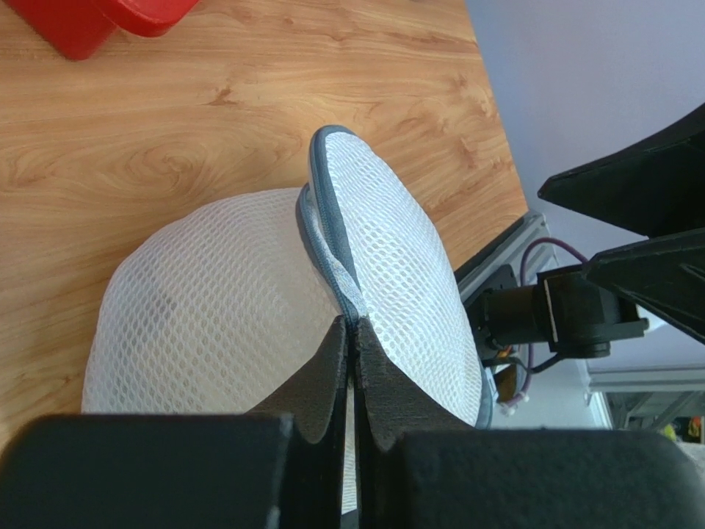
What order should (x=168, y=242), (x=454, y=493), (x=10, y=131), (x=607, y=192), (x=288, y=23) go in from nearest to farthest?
(x=454, y=493) < (x=168, y=242) < (x=10, y=131) < (x=607, y=192) < (x=288, y=23)

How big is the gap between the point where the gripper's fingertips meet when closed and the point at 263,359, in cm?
3.3

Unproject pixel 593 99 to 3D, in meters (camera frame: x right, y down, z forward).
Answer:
(0.342, -0.235, 0.675)

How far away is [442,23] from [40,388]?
598 millimetres

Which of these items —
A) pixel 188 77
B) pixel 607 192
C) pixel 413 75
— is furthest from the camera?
pixel 413 75

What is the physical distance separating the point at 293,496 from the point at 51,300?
223mm

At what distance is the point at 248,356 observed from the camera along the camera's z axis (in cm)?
16.0

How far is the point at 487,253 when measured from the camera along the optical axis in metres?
0.592

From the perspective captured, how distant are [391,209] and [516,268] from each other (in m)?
0.480

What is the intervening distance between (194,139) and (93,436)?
28.5 cm

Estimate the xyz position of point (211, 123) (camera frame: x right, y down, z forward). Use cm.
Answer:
(-9.0, -9.0, 30.5)

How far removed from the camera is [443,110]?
0.568m

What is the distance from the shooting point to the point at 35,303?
21.2 cm

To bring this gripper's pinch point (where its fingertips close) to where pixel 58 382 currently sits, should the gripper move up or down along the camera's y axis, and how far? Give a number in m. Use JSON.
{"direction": "down", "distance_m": 0.033}

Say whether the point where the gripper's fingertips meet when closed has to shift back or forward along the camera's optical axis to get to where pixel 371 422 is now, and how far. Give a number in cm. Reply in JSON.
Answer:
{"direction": "back", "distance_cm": 7.6}

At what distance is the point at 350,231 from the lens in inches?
6.74

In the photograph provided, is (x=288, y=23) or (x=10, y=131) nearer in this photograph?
(x=10, y=131)

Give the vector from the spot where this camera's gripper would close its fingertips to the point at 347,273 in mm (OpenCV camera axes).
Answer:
(-1, -17, 3)

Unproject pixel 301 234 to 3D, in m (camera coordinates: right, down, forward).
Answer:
(-0.017, -0.010, 0.161)

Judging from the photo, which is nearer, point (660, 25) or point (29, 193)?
point (29, 193)

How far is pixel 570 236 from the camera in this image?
0.772 m

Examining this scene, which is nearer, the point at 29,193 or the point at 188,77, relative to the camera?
the point at 29,193

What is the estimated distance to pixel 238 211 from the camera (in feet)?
0.632

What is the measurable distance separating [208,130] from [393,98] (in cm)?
24.0

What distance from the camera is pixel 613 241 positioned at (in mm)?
743

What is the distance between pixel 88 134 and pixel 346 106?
23.0 centimetres

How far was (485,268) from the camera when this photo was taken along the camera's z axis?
562 millimetres
